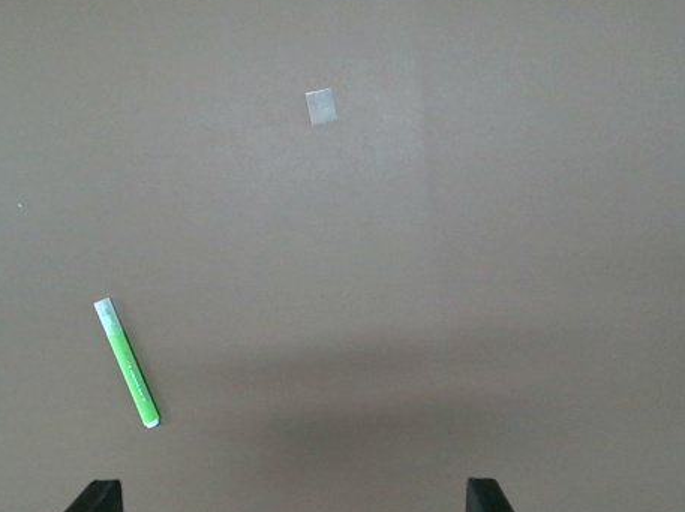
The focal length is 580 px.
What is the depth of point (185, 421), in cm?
56.7
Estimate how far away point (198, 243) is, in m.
0.550
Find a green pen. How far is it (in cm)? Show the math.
Position in the image: (116, 336)
Endpoints: (101, 301), (154, 425)
Size in the image = sqrt((154 - 101)**2 + (425 - 301)**2) = 135 px
True size ~ 13.1 cm
Depth = focal length * true size / size in the image = 580 * 13.1 / 135 = 56.3 cm
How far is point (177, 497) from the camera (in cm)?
57.5
